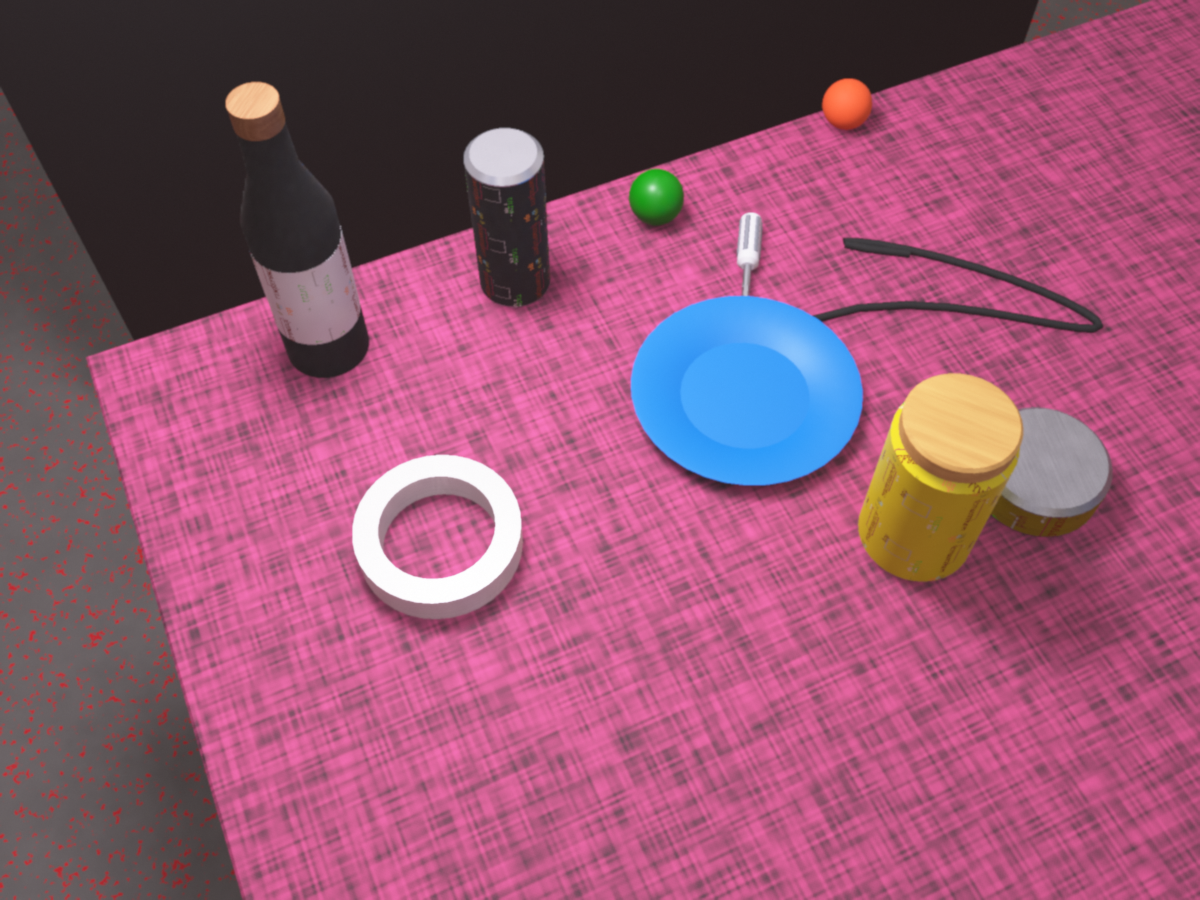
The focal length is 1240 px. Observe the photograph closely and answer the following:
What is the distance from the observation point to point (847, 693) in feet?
2.502

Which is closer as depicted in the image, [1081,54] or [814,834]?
[814,834]

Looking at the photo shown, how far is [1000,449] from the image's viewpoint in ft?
2.280

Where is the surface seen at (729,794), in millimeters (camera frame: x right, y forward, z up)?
(76, 730, -202)

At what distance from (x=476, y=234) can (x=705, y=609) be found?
0.306 m

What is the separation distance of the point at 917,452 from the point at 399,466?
0.335m

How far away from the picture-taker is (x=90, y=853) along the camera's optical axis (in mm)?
1315

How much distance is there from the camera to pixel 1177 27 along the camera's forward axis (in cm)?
108.9

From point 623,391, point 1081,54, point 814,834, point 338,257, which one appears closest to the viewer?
point 814,834

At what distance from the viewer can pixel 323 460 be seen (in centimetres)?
85.4

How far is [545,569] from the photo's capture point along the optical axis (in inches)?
31.84

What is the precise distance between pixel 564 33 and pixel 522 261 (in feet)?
1.754

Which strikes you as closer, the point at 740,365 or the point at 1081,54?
the point at 740,365

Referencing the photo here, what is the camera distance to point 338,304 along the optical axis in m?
0.836

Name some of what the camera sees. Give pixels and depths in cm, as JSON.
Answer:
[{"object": "ball", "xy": [847, 104], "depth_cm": 99.2}, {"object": "can", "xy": [1054, 476], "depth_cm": 80.4}]

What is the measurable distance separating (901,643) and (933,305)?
10.70 inches

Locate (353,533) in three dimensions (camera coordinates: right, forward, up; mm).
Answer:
(-158, 796, -53)

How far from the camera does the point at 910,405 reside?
0.711 metres
